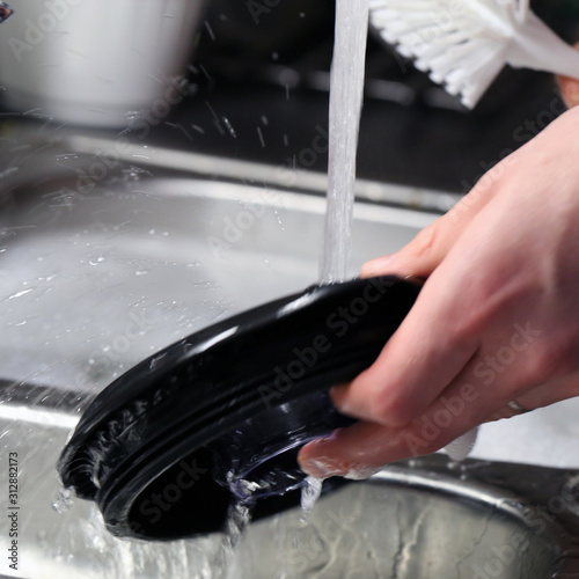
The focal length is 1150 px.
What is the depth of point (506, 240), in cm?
43.2
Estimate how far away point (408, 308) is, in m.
0.452
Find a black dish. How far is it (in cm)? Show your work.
Pixel: (228, 409)
Endpoints: (93, 499), (412, 284)
Size in pixels = sqrt((412 - 93)**2 + (499 - 284)**2) = 385 px
Actual size ~ 15.0 cm
Depth = focal length * actual size / size in pixels = 1150 * 15.0 / 385 = 44.8 cm
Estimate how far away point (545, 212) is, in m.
0.433
